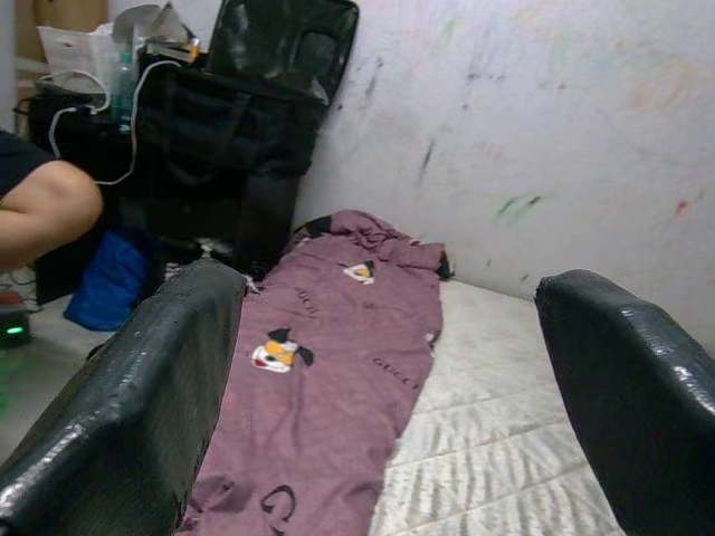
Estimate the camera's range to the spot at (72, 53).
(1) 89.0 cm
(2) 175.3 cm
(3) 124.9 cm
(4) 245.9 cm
(3) 124.9 cm
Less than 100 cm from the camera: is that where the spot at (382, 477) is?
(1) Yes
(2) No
(1) Yes
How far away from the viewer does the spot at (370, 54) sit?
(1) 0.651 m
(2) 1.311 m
(2) 1.311 m
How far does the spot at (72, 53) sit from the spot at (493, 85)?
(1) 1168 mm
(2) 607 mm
(1) 1168 mm
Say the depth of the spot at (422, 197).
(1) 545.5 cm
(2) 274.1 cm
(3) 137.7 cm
(3) 137.7 cm
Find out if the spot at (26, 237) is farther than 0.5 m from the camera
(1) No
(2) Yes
(2) Yes
